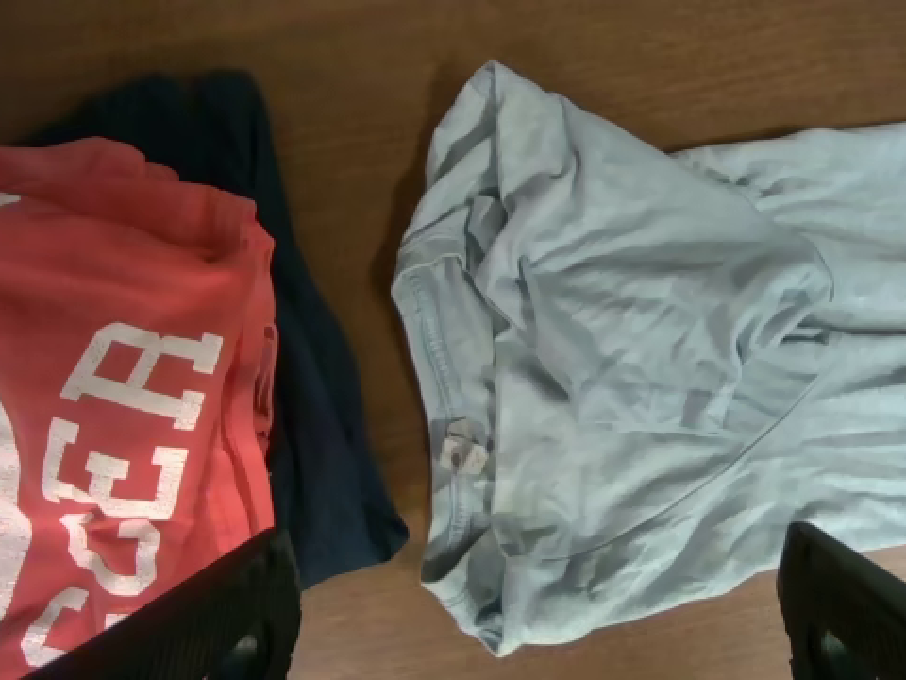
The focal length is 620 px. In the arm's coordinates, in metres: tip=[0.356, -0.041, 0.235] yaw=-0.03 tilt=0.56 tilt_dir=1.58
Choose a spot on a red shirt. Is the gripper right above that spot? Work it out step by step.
Red shirt: at (68, 378)
Where the gripper would land: (550, 451)
Gap right in the picture ≈ -0.178 m
Gap up in the picture ≈ 0.032 m
Picture right, in the arm's axes = (cos(yaw), sin(yaw)) = (cos(-0.03), sin(-0.03)) = (1.000, -0.030)
Picture up, in the arm's axes = (-sin(yaw), cos(yaw)) = (0.030, 1.000)
Move = gap right * picture right + gap up * picture up = -0.178 * (1.000, -0.030) + 0.032 * (0.030, 1.000) = (-0.177, 0.037) m
New position = tip + move = (0.356, -0.041) + (-0.177, 0.037) = (0.179, -0.004) m
Length of the move = sqrt((-0.177)^2 + 0.037^2) = 0.181 m
Lined up (within 0.02 m)? 0.181 >= 0.02, so no
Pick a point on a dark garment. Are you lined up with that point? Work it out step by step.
Dark garment: at (316, 454)
Where the gripper would land: (550, 451)
Gap right in the picture ≈ -0.109 m
Gap up in the picture ≈ 0.001 m
Picture right, in the arm's axes = (cos(yaw), sin(yaw)) = (cos(-0.03), sin(-0.03)) = (1.000, -0.030)
Picture up, in the arm's axes = (-sin(yaw), cos(yaw)) = (0.030, 1.000)
Move = gap right * picture right + gap up * picture up = -0.109 * (1.000, -0.030) + 0.001 * (0.030, 1.000) = (-0.109, 0.004) m
New position = tip + move = (0.356, -0.041) + (-0.109, 0.004) = (0.247, -0.037) m
Length of the move = sqrt((-0.109)^2 + 0.004^2) = 0.109 m
Lined up (within 0.02 m)? 0.109 >= 0.02, so no
